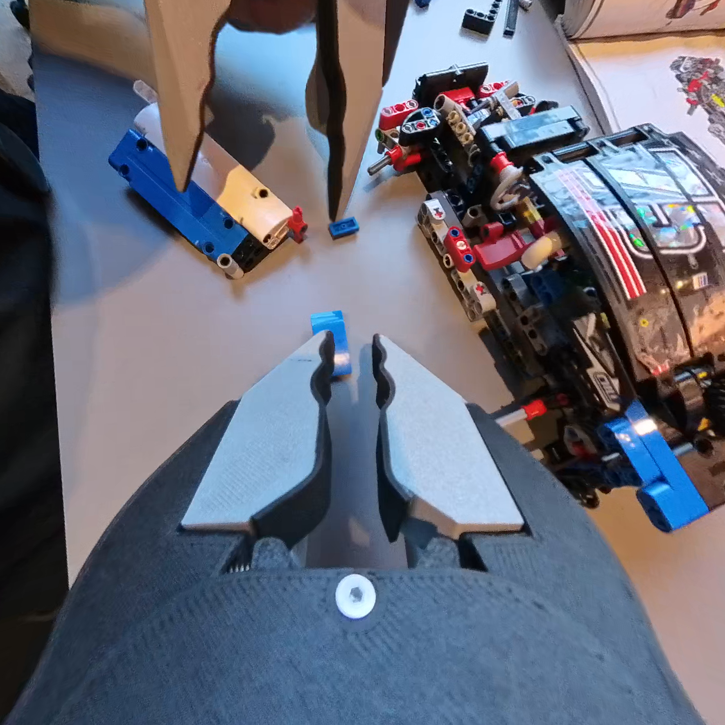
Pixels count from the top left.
Pixel (x=166, y=228) is at a depth of 18.3 cm.
A straight line from pixel (x=140, y=253) to pixel (x=219, y=566) would be 18.1 cm long.
The distance from the camera to pixel (x=606, y=389) comes out to 11.8 cm.
